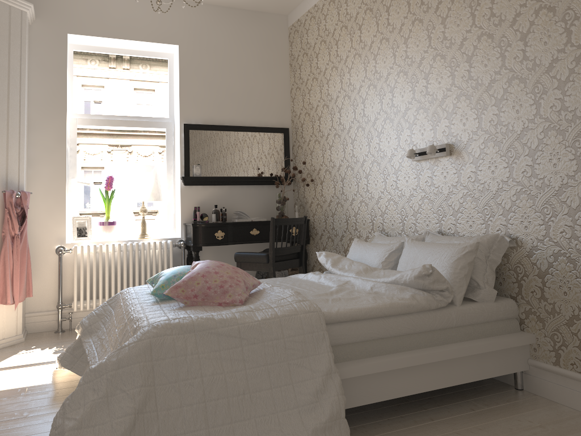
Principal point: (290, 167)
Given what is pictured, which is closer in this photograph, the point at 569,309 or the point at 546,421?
the point at 546,421

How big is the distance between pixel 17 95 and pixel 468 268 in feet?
11.2

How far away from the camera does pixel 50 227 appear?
4.11 metres

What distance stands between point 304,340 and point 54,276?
295cm

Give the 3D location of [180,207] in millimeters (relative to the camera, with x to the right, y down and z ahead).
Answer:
(-997, 362, 4546)

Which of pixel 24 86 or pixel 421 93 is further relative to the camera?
pixel 24 86

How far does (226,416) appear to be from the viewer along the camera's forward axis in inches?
67.1

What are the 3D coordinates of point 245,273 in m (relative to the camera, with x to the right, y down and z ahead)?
(-0.21, 0.50, 2.36)

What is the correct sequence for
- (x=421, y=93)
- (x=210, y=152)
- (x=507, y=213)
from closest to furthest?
1. (x=507, y=213)
2. (x=421, y=93)
3. (x=210, y=152)

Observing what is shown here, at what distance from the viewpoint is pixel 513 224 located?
98.9 inches

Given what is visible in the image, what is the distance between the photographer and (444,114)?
298 centimetres

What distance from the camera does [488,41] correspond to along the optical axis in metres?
2.67

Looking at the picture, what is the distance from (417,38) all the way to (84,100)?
3023mm

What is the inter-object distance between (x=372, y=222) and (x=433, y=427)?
177 cm

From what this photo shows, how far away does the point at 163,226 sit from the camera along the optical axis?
4.71 metres

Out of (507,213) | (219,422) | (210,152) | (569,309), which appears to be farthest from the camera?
(210,152)

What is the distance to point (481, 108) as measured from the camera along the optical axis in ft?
8.91

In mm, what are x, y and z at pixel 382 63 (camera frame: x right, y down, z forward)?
(657, -747, 3590)

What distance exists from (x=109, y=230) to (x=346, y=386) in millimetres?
2937

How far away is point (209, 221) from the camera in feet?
15.2

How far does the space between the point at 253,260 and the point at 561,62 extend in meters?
2.50

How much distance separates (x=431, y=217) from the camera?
121 inches

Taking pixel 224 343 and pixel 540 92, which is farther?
pixel 540 92
